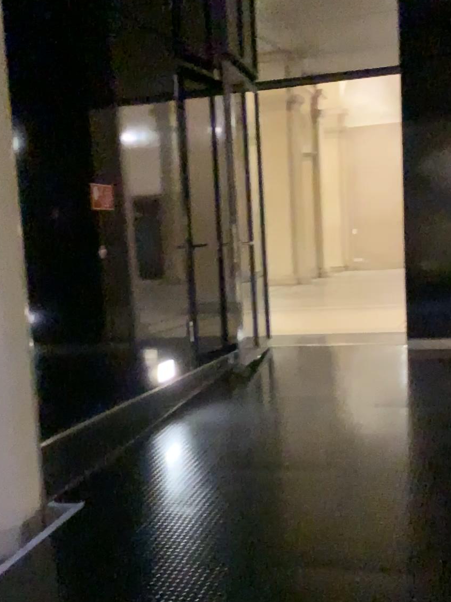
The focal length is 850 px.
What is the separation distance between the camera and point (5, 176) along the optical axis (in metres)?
4.18

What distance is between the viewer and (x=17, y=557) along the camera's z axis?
391 cm

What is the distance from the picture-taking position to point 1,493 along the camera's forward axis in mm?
4172

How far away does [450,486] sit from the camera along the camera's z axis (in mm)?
4267

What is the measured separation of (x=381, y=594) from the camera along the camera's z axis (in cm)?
317

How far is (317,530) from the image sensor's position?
12.4 ft

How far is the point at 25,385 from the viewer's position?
4.20m

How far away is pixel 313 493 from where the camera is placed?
4.25 metres
